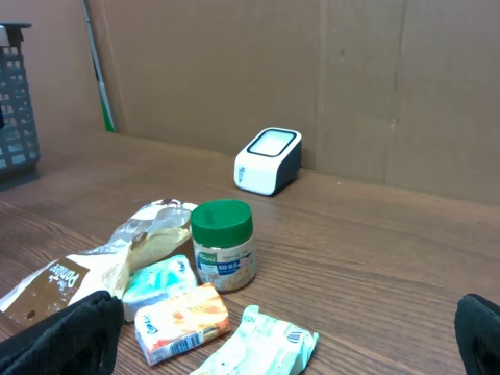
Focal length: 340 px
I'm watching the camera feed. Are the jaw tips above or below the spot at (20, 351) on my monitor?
In the frame, the jaw tips are above the spot at (20, 351).
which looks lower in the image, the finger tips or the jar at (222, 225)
The finger tips are lower in the image.
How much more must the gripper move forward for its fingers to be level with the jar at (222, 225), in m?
The jar at (222, 225): 0.223 m.
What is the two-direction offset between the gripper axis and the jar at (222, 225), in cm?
Shift 7.5 cm to the left and 10.7 cm down.
